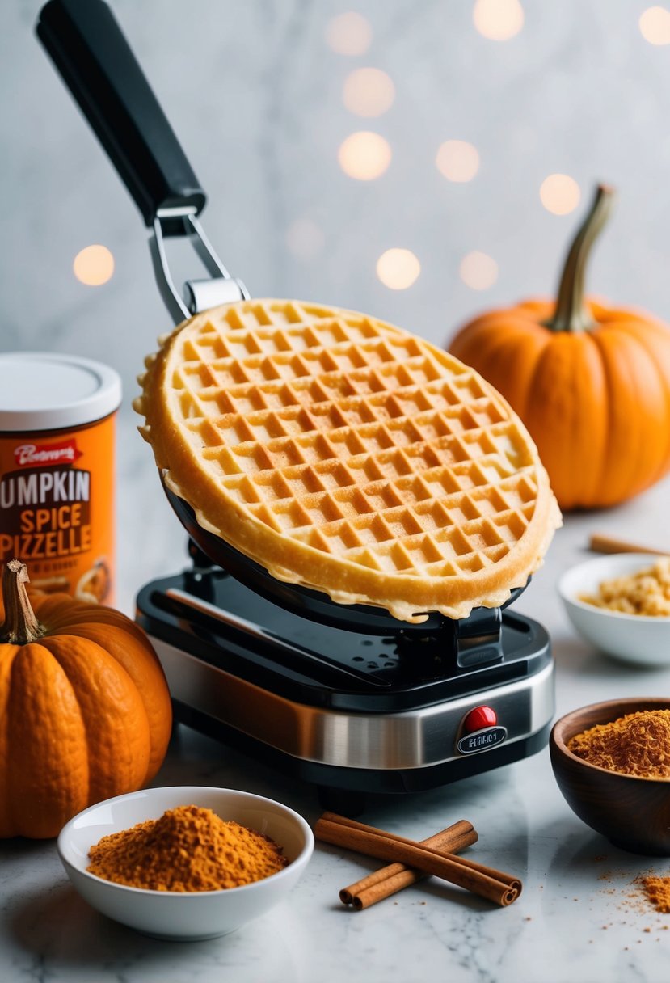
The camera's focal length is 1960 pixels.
* **the cinnamon stick at (419, 857) distance from lens:** 817 mm
* **the pumpkin stem at (578, 267) distance to camera:** 1305 mm
* **the stainless steel base at (350, 727) distance to camera:** 837 mm
* **camera-to-golden pizzelle at (347, 456) distance:** 900 mm
* **the small white bowl at (195, 904) depth (from camera):** 742 mm
* **the point at (168, 16) depth from viewpoint:** 1358 mm
